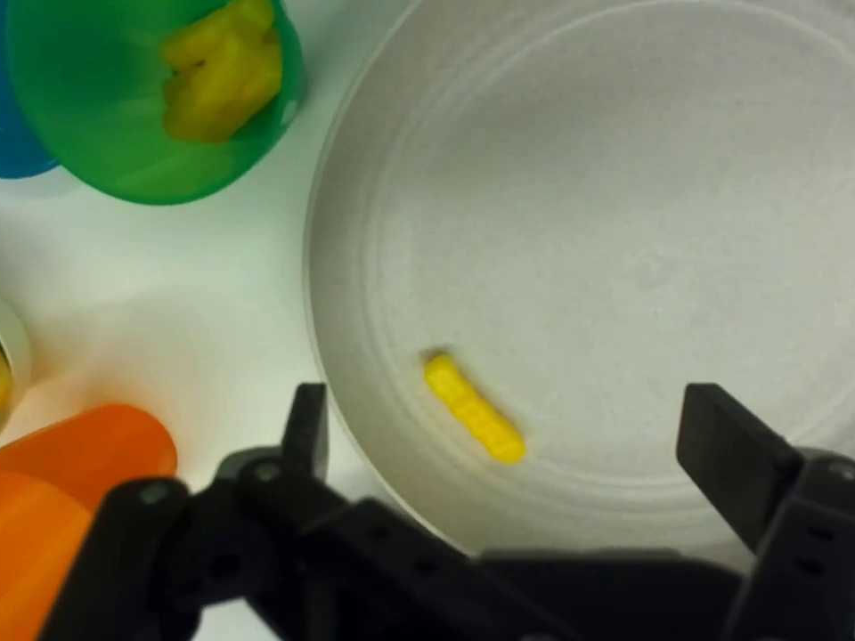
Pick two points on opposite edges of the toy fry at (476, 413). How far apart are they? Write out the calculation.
Real size ~ 5.4 cm
Edges: (429, 361), (519, 460)
Apparent size = sqrt((519 - 429)**2 + (460 - 361)**2) = 134 px
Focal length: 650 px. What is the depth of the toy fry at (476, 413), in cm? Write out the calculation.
Distance from the camera = focal length * real size / apparent size = 650 * 5.4 / 134 = 26.2 cm
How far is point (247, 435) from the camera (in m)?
0.287
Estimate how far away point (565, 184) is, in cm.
23.7
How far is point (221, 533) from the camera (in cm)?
11.2
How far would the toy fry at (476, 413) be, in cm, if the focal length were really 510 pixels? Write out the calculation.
Distance from the camera = focal length * real size / apparent size = 510 * 5.4 / 134 = 20.6 cm
